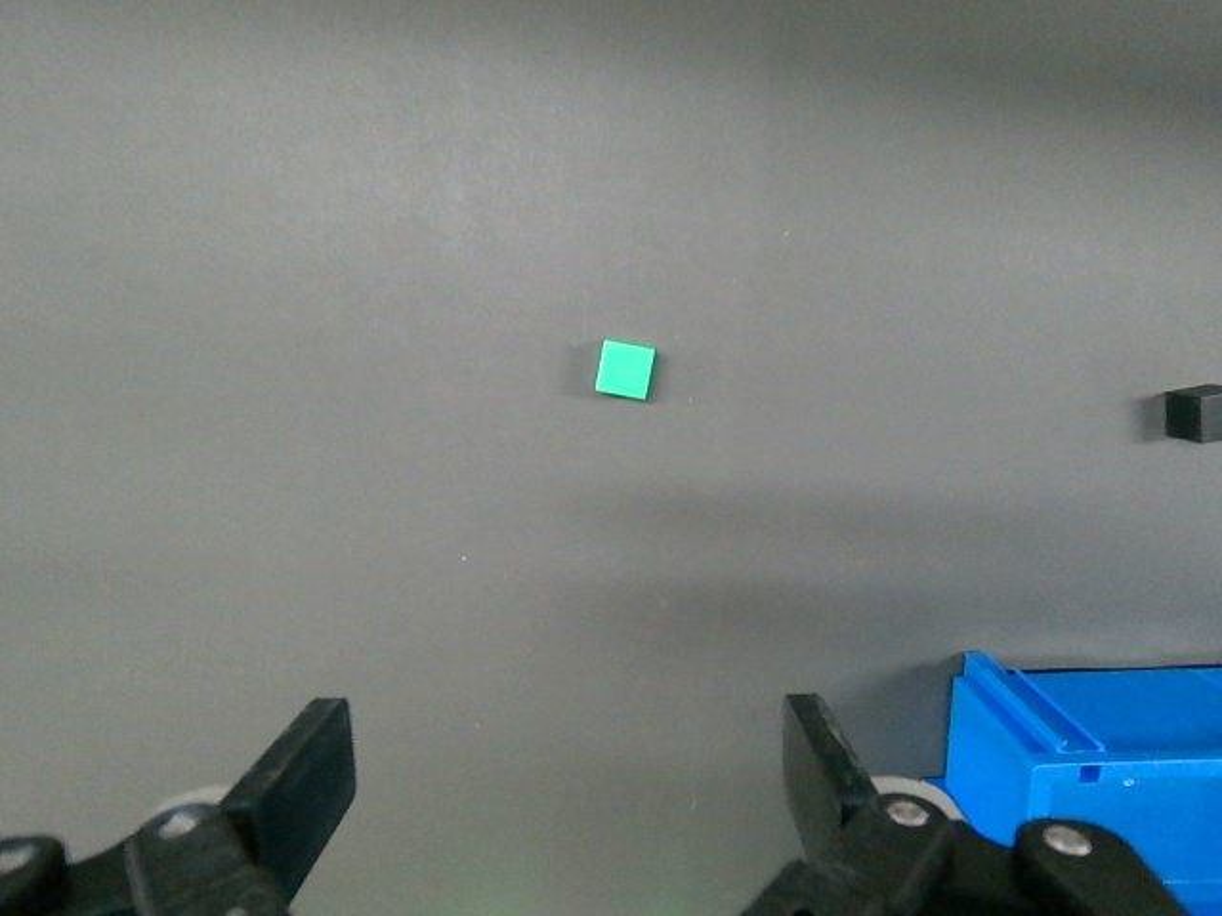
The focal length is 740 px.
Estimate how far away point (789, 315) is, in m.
0.538
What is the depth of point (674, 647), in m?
0.590
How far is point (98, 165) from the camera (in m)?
0.510
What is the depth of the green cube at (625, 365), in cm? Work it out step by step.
Actual size ≈ 3.6 cm
Edge pixels: (620, 395), (630, 344)
Size in the image = sqrt((630 - 620)^2 + (395 - 344)^2) = 52 px
Depth = focal length * actual size / size in the image = 740 * 3.6 / 52 = 51.2 cm
